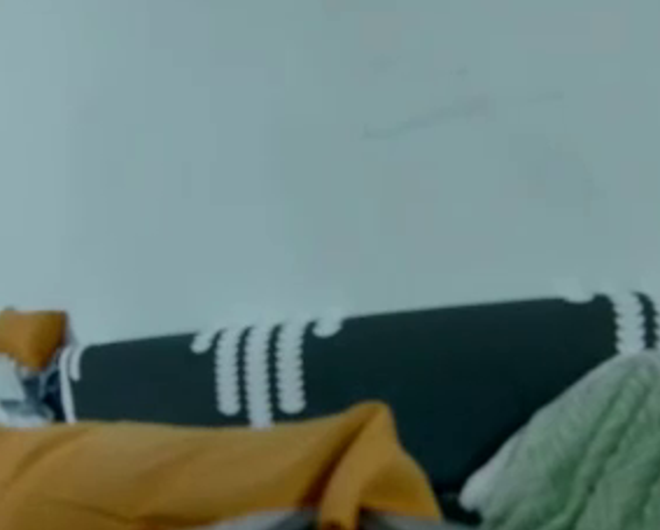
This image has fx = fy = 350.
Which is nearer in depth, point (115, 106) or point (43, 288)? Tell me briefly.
Looks like point (115, 106).
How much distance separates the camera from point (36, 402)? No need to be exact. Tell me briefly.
About 79 cm.
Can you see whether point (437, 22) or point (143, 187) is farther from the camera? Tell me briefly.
Point (143, 187) is the farther one.
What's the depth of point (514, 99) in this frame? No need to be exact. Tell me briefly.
Approximately 47 cm.
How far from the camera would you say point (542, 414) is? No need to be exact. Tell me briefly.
About 39 cm.
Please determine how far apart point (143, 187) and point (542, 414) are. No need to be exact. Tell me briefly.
Estimated: 82 cm.
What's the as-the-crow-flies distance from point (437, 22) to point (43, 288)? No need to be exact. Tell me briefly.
Looks like 117 cm.
